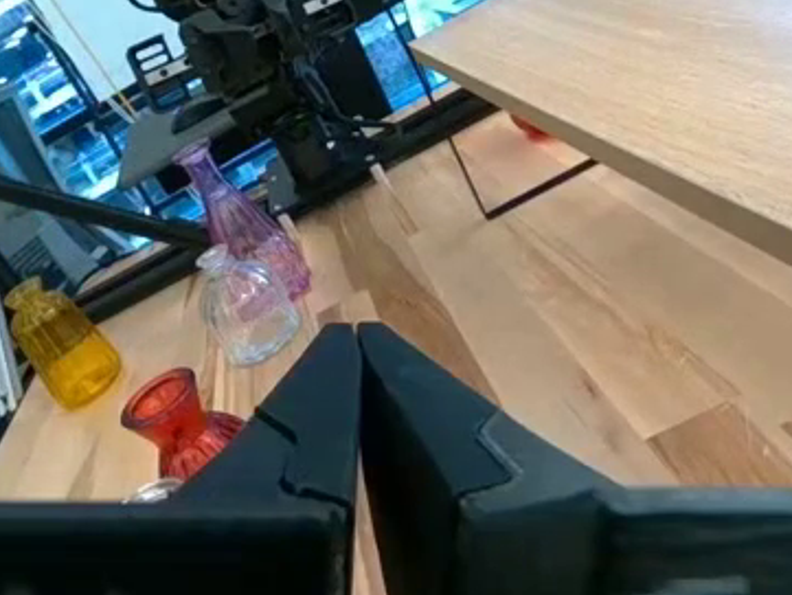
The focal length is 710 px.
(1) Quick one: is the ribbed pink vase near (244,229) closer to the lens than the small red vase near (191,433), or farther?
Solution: Farther
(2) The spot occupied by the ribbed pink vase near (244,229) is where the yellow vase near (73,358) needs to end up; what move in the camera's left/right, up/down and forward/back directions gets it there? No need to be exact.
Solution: Right by 6 inches, then up by 4 inches, then back by 2 inches
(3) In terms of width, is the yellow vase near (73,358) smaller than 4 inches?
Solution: Yes
